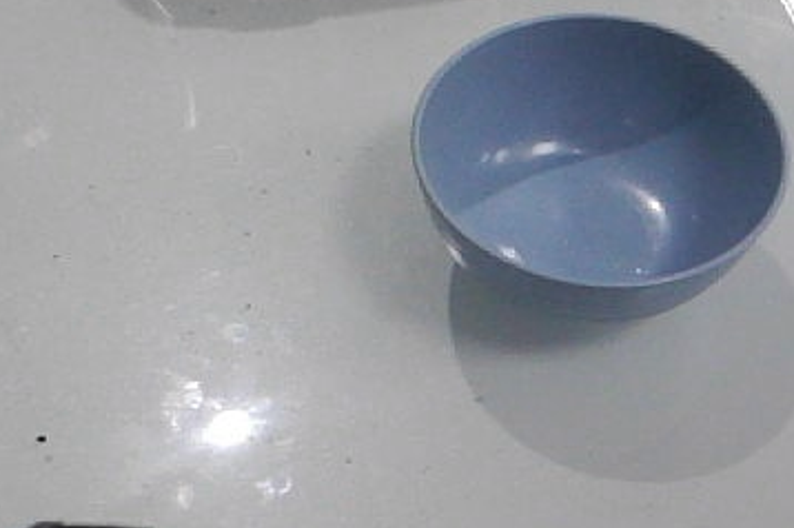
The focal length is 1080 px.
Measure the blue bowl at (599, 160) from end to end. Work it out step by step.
Real size ≈ 13.2 cm
Edge pixels: (420, 105), (763, 220)
Size in pixels = sqrt((763 - 420)^2 + (220 - 105)^2) = 362 px
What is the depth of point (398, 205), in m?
0.451
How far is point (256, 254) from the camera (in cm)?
43.6
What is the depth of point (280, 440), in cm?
38.8
